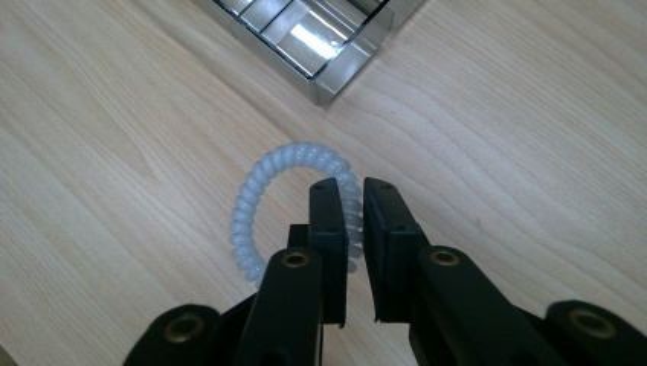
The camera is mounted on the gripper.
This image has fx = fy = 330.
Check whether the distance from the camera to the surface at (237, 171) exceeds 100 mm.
yes

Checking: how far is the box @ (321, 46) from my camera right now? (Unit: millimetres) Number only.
197

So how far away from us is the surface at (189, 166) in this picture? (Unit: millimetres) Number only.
190

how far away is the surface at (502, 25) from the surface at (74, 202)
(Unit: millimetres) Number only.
270

